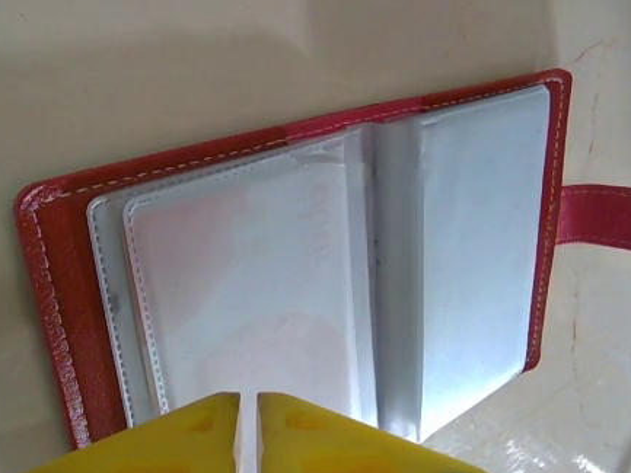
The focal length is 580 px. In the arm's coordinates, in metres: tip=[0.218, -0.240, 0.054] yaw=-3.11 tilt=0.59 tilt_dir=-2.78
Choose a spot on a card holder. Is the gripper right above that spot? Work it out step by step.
Card holder: at (61, 283)
Where the gripper would land: (171, 347)
Offset right in the image ≈ -0.019 m
Offset up in the image ≈ 0.017 m
Image right, in the arm's axes = (cos(yaw), sin(yaw)) = (cos(-3.11), sin(-3.11)) = (-1.000, -0.032)
Image up, in the arm's axes = (-sin(yaw), cos(yaw)) = (0.032, -1.000)
Move = offset right * image right + offset up * image up = -0.019 * (-1.000, -0.032) + 0.017 * (0.032, -1.000) = (0.020, -0.016) m
Goal = tip + move = (0.218, -0.240) + (0.020, -0.016) = (0.238, -0.256) m
Length of the move = sqrt(0.020^2 + (-0.016)^2) = 0.026 m
Lined up (within 0.02 m)? 0.026 >= 0.02, so no
